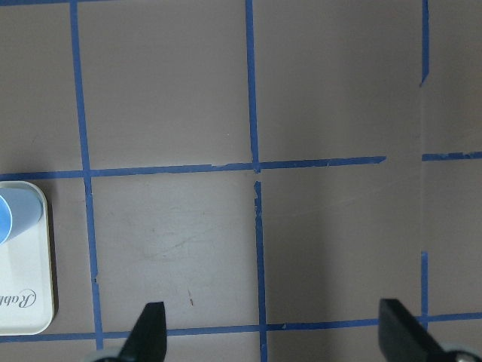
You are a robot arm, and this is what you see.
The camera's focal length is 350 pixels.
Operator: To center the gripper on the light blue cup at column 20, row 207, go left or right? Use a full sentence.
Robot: Aligning the TCP with the light blue cup at column 20, row 207 requires a shift to the left.
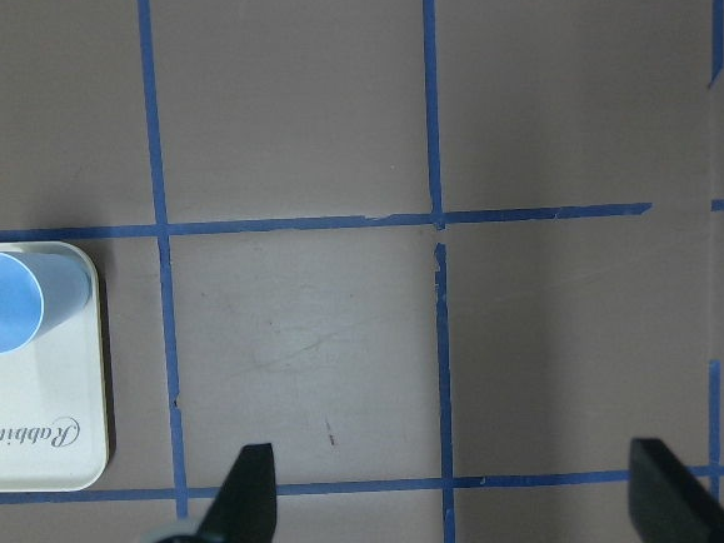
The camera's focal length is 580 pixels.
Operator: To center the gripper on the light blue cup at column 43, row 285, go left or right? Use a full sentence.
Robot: Aligning the TCP with the light blue cup at column 43, row 285 requires a shift to the left.
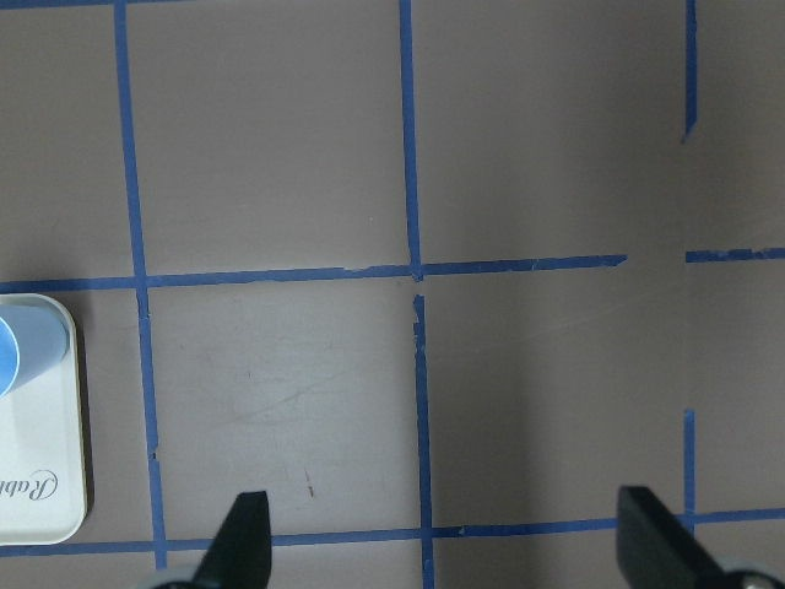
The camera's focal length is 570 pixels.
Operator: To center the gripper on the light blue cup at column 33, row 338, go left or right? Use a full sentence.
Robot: Aligning the TCP with the light blue cup at column 33, row 338 requires a shift to the left.
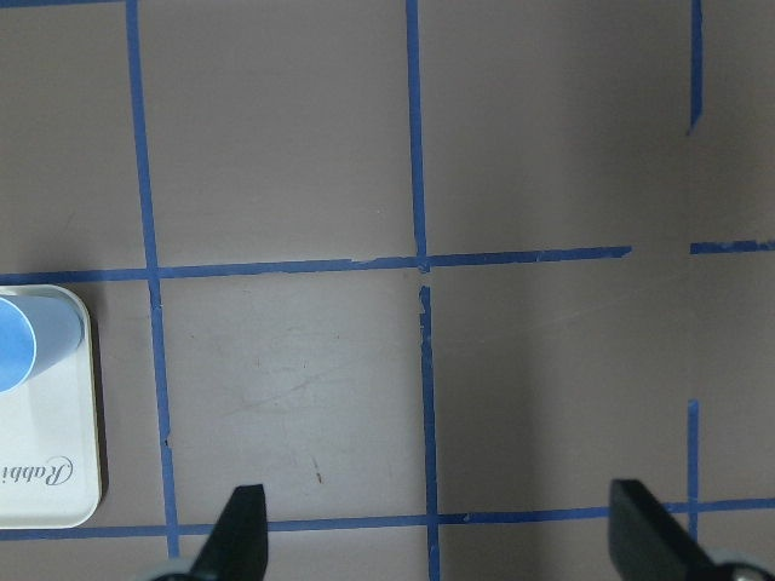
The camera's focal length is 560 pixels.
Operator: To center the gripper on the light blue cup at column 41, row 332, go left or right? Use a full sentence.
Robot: Aligning the TCP with the light blue cup at column 41, row 332 requires a shift to the left.
